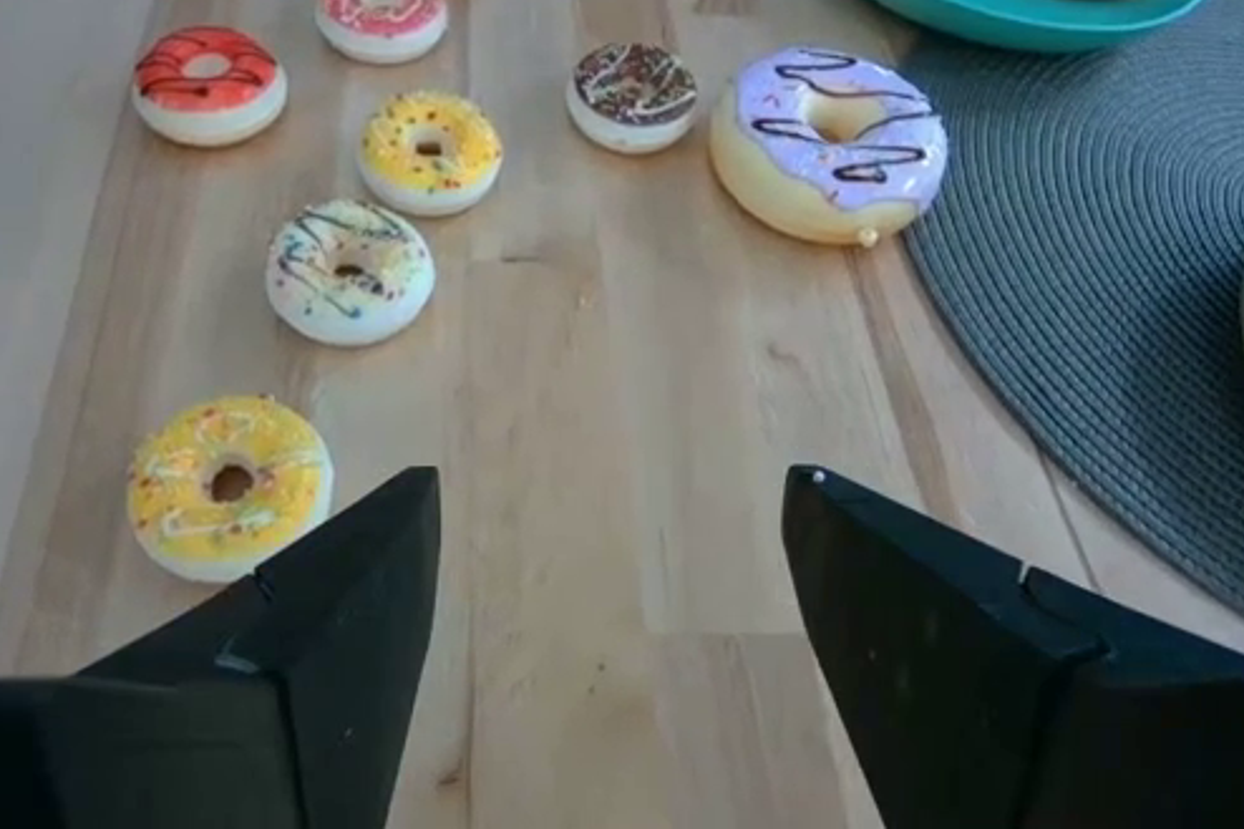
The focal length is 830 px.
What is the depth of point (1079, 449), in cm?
25.6
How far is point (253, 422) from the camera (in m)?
0.211
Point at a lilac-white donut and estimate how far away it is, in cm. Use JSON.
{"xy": [827, 147], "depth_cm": 27.6}
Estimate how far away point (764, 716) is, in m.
0.203
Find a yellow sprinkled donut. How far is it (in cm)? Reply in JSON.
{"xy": [431, 144], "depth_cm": 28.1}
